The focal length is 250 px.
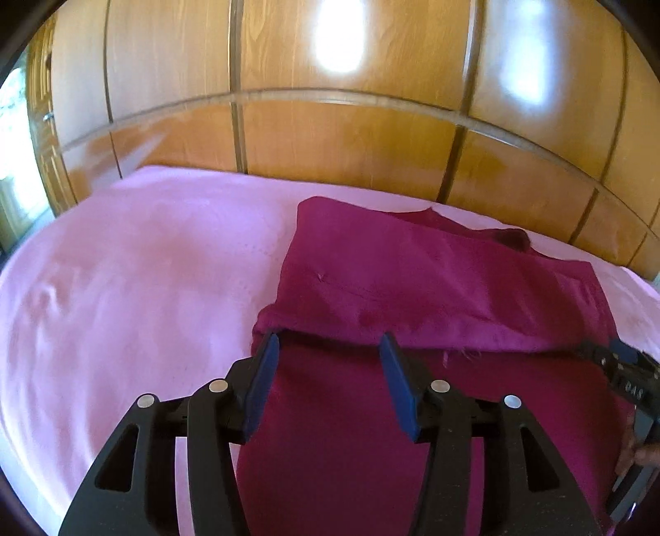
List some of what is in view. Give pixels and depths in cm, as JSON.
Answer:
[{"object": "pale pink bedsheet", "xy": [136, 264], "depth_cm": 22.0}, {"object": "glossy wooden panelled wall", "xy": [330, 136], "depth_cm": 37.9}]

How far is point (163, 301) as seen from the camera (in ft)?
0.625

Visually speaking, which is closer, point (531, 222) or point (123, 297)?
point (123, 297)

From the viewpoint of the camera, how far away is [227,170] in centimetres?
43.6

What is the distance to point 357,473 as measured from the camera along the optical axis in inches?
4.26

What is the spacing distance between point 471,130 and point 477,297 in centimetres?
31.8

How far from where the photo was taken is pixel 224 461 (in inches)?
1.81

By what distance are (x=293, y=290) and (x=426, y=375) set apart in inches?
4.72

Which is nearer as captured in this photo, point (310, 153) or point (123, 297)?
point (123, 297)

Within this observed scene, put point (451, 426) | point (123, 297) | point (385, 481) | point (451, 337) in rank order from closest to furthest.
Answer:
1. point (451, 426)
2. point (385, 481)
3. point (451, 337)
4. point (123, 297)

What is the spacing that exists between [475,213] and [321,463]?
0.435 m

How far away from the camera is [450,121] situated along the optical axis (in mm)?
323

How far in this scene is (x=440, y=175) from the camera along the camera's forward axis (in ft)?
1.292

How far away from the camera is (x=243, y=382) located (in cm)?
7.8

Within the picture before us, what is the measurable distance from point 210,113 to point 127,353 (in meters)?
0.413

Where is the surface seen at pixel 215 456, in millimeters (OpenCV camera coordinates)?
(-28, 45, 46)

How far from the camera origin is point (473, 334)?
15.3 cm

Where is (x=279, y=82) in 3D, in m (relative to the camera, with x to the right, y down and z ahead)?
(-0.081, -0.308, 0.313)
